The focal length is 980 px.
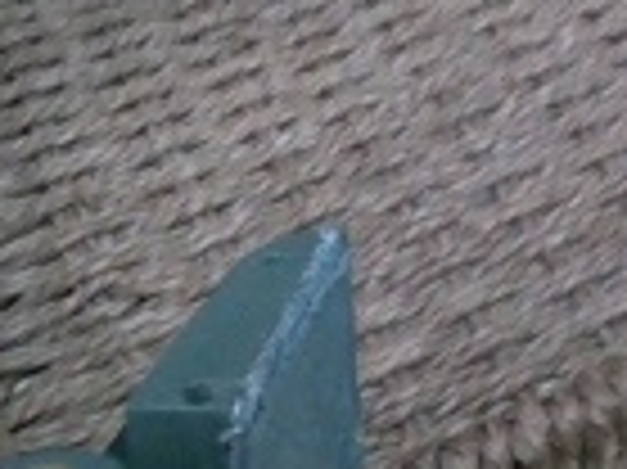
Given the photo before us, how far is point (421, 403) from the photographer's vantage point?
213 mm

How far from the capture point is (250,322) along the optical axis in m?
0.085

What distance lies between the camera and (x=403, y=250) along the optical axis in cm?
23.9

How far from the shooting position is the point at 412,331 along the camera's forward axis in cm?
22.5

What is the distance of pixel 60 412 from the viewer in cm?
22.7
